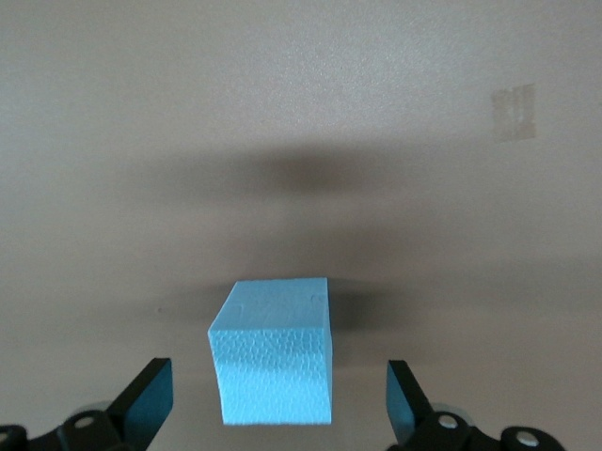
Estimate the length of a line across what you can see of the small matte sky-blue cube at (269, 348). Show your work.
Actual size ≈ 8.3 cm
Endpoints: (267, 280), (273, 424)
Size in pixels = √((273 − 267)² + (424 − 280)²) = 144 px
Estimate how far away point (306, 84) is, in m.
0.202
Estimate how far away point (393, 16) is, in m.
0.190
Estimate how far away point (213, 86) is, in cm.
20.6
